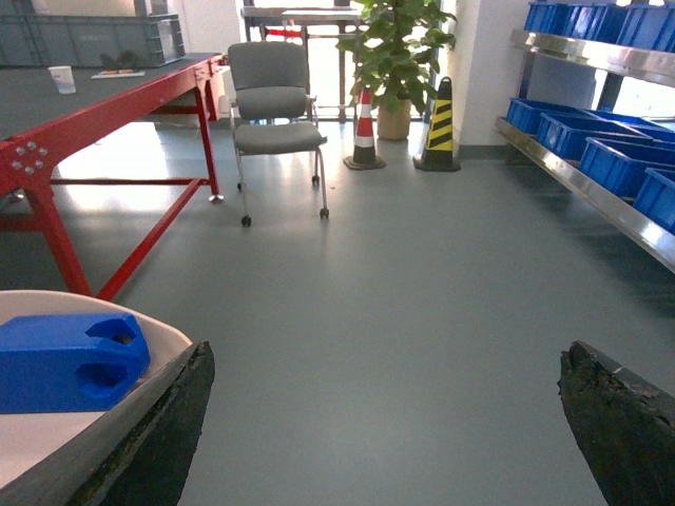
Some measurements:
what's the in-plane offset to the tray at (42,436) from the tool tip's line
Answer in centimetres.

18.6 centimeters left, 13.7 centimeters down

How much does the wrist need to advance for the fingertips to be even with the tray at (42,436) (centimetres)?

7.7 centimeters

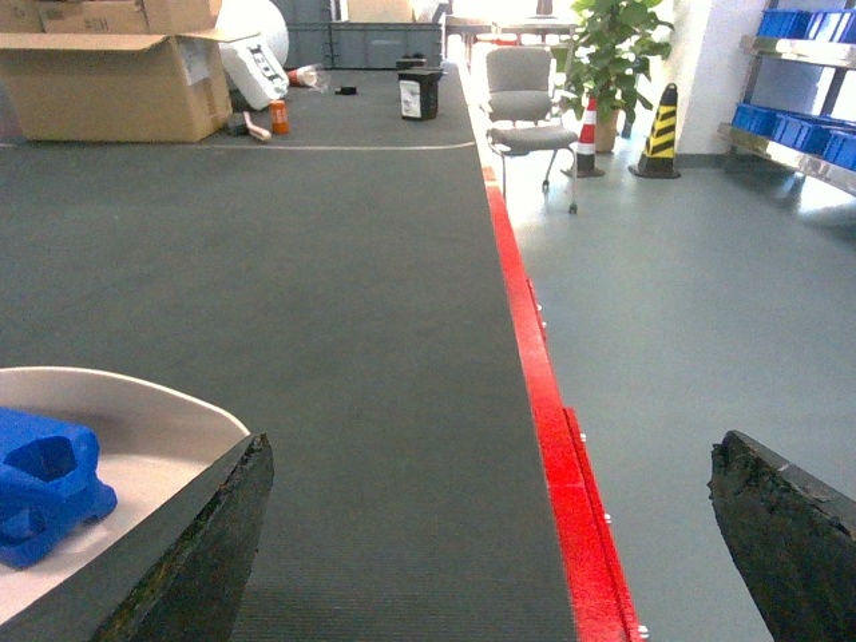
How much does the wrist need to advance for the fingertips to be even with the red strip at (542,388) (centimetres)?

35.5 centimeters

